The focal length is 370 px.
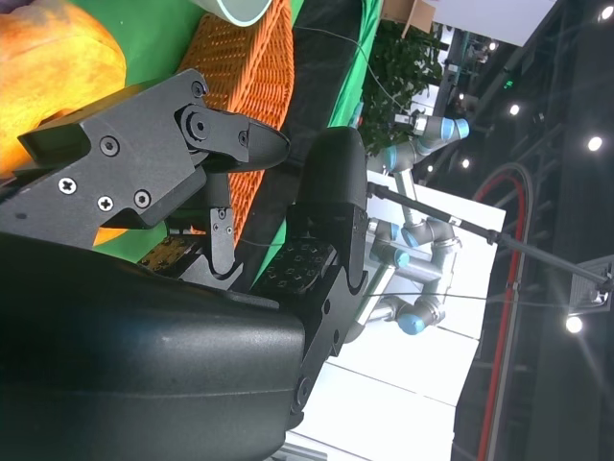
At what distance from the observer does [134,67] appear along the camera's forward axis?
0.328m

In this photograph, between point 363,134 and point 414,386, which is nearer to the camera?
point 414,386

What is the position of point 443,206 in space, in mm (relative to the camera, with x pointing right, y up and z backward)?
(809, 143, -2270)

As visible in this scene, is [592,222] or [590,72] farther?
[590,72]

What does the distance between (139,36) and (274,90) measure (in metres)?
0.237

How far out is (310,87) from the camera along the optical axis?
1.088 m

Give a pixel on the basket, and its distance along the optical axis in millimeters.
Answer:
(245, 86), 356 millimeters

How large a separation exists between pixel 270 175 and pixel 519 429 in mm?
4403

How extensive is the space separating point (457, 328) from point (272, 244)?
5.112 ft

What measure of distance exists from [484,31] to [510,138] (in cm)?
370.5

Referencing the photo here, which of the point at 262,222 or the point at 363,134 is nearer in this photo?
the point at 262,222

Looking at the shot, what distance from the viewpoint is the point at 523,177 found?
16.855 ft

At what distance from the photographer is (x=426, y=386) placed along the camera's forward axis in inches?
82.66

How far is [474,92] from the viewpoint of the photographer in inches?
237.59

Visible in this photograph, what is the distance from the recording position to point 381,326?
2.186 metres

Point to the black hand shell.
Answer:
(145,356)

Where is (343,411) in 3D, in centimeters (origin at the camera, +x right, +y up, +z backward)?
(18.1, -99.1, -202.4)

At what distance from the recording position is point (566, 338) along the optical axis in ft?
11.251

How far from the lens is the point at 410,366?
2.130 metres
